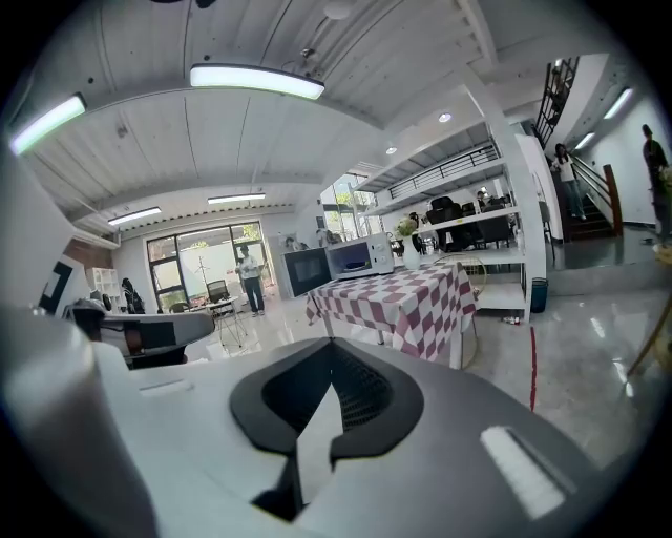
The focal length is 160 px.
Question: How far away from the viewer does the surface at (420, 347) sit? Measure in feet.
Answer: 1.7 feet

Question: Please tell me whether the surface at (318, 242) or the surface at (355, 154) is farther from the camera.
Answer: The surface at (318, 242)

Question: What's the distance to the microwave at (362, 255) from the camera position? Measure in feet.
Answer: 3.3 feet

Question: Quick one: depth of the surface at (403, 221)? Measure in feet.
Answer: 2.9 feet

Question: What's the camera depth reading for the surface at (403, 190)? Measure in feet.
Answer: 7.3 feet

